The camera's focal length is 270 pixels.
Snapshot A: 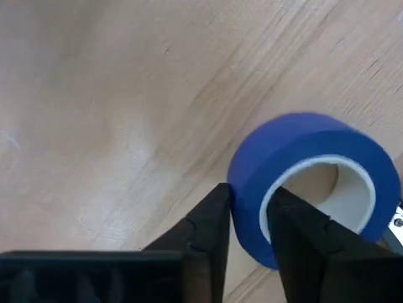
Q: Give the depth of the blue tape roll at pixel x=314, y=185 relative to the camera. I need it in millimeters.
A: roughly 122 millimetres
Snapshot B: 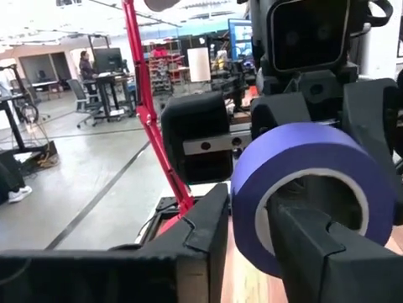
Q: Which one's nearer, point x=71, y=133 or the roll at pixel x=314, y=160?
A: the roll at pixel x=314, y=160
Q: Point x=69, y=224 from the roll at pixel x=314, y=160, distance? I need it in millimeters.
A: roughly 2918 millimetres
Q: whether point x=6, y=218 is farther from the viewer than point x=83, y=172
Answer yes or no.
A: no
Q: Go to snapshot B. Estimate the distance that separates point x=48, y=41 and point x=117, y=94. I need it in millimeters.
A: roughly 1537 millimetres
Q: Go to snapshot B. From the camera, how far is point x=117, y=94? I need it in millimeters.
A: roughly 6130 millimetres
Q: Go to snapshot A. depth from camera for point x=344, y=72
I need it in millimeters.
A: roughly 104 millimetres
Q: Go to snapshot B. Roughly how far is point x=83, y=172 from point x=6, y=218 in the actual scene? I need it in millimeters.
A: roughly 1124 millimetres
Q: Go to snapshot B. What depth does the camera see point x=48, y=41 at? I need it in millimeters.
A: roughly 5218 millimetres
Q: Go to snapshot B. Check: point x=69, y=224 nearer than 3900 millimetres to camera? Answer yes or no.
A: yes
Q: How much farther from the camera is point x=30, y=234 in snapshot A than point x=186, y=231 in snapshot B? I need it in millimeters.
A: 58 millimetres
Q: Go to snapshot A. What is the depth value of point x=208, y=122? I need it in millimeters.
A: roughly 110 millimetres
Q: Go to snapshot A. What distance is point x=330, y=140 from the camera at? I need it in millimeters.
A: roughly 87 millimetres
